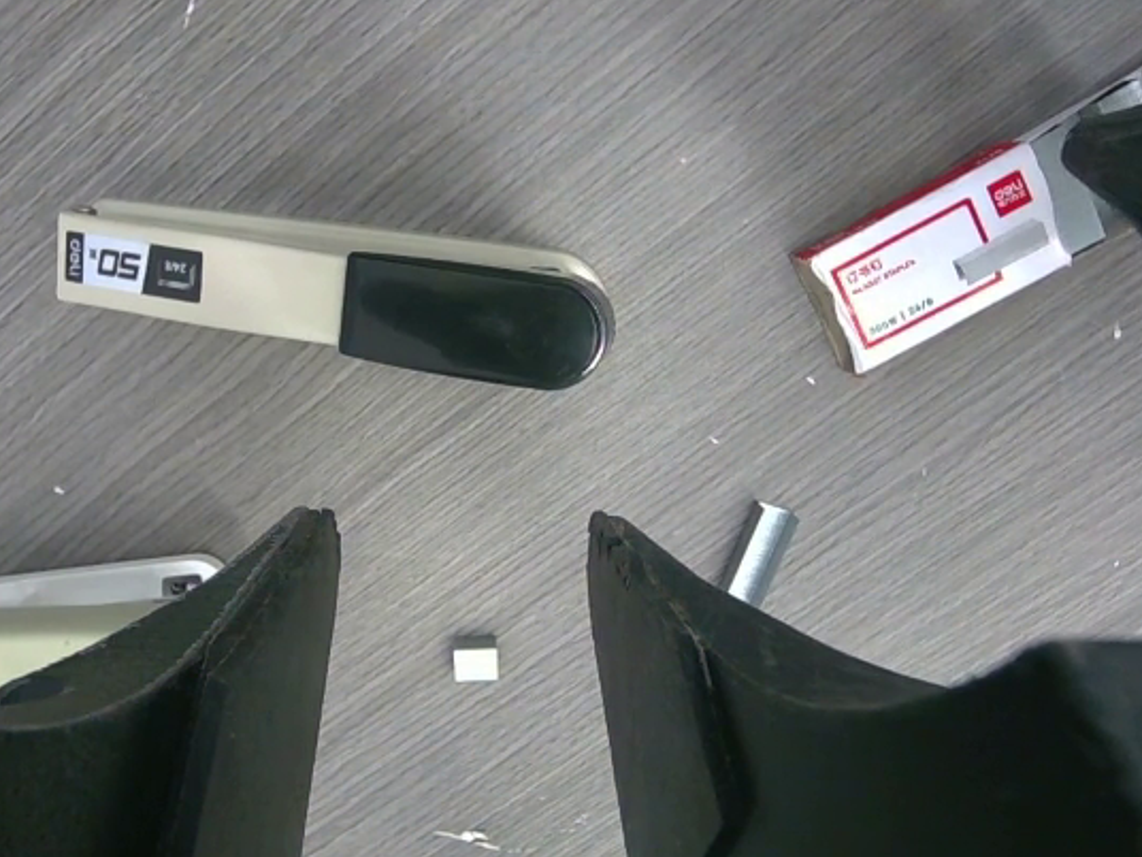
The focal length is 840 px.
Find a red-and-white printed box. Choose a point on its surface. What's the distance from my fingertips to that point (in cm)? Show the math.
Where the fingertips would meet: at (458, 529), depth ≈ 14.9 cm
Red-and-white printed box: at (885, 282), depth ≈ 23.9 cm
Forward = object depth - fingertip depth = 23.9 - 14.9 = 9.0 cm
Right of the fingertips ≈ 12.1 cm
Down from the fingertips ≈ -6.0 cm
Total distance = sqrt(forward^2 + right^2 + down^2) = sqrt(9.0^2 + 12.1^2 + (-6.0)^2) = 16.2 cm
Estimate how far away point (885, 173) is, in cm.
24.3
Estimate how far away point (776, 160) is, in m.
0.242
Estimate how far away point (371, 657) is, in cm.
28.2
